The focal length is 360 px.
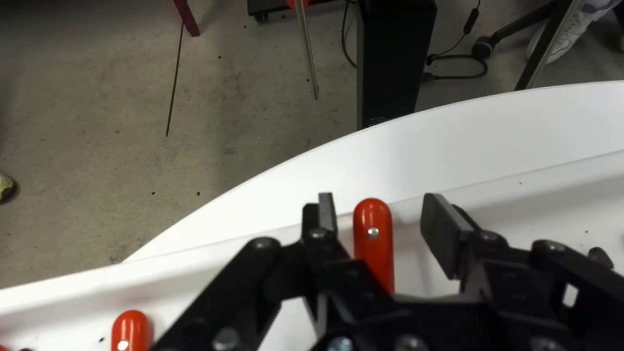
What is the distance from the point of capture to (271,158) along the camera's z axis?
1053 mm

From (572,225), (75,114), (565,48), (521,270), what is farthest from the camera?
(75,114)

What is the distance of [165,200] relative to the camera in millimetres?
1032

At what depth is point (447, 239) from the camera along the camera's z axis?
0.476 feet

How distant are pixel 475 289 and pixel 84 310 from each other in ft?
0.602

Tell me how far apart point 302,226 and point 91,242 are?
108.4 centimetres

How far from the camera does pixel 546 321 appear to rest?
0.265 ft

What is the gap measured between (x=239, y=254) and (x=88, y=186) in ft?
3.804

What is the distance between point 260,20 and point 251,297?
1307mm

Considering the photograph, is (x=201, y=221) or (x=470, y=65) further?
(x=470, y=65)

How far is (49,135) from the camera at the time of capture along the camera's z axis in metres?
1.163

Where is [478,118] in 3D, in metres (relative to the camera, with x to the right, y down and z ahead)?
(0.102, -0.034, 0.217)

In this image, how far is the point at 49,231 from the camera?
3.391 feet

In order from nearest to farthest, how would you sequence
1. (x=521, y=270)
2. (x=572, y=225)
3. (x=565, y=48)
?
1. (x=521, y=270)
2. (x=572, y=225)
3. (x=565, y=48)

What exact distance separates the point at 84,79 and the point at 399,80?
120.9 cm

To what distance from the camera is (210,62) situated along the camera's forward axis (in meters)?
1.207

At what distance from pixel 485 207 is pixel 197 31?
129.7 centimetres

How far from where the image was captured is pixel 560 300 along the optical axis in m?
0.119

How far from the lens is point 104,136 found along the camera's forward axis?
1140 millimetres

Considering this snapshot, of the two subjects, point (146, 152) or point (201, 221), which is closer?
point (201, 221)

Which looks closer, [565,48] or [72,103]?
[565,48]

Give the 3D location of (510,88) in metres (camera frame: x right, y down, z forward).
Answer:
(0.606, -0.263, 1.086)

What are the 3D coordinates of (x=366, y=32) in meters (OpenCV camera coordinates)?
(0.062, -0.159, 0.399)
